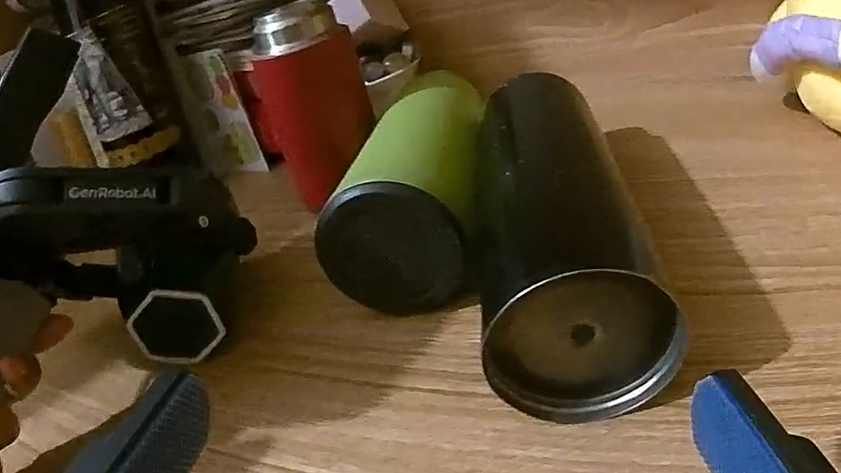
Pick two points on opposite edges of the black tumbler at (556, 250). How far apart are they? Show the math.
Physical span ~ 5.8 cm
Endpoints: (479, 284), (640, 215)
Span in pixels = sqrt((640 - 479)**2 + (284 - 215)**2) = 175 px
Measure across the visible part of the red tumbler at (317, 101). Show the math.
Physical span ~ 6.1 cm
Endpoints: (268, 121), (364, 84)
Span in pixels = sqrt((364 - 268)**2 + (121 - 84)**2) = 103 px
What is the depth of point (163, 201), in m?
0.205
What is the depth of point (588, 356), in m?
0.176
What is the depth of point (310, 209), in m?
0.362
